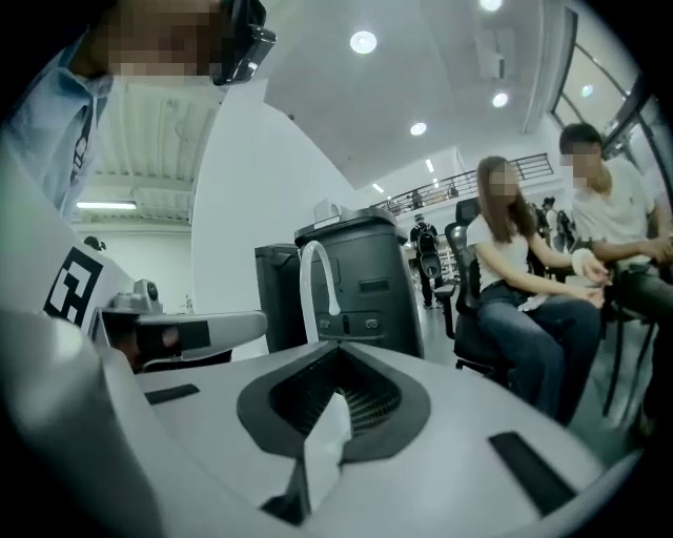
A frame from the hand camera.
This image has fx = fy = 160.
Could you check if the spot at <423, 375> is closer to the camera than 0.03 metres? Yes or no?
no
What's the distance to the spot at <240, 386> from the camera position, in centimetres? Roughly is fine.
5 centimetres
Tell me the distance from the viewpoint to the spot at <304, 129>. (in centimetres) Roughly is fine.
133 centimetres
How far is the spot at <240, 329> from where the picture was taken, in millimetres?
109 millimetres
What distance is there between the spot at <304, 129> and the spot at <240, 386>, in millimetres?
1968 millimetres
